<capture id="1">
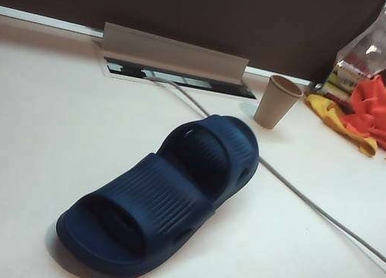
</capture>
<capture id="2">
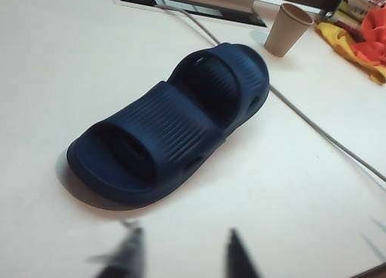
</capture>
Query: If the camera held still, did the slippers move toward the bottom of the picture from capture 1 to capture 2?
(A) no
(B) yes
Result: A
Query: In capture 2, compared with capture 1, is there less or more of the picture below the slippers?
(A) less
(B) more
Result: B
